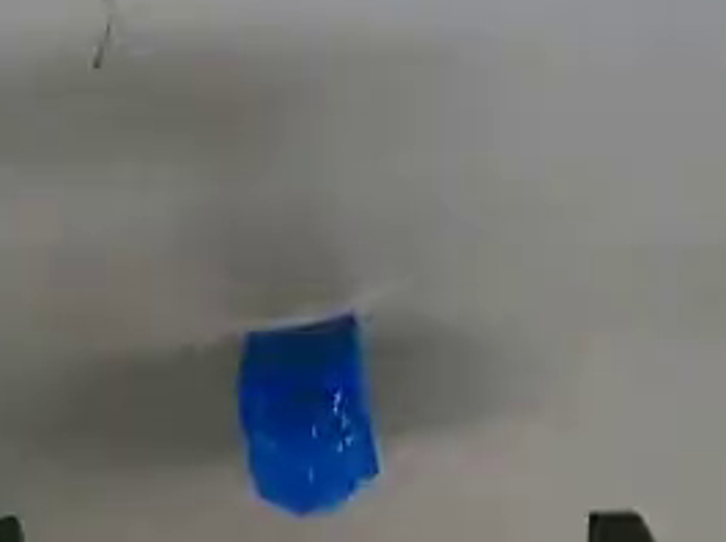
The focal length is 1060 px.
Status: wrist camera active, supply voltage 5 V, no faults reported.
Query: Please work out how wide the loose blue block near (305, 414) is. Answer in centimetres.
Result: 3.1
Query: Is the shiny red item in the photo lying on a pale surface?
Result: The shiny item on the pale surface is blue, not red.
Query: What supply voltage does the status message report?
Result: 5 V
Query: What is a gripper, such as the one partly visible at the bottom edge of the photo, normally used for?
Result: Grasping and holding objects
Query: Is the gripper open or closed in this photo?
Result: The gripper is open.
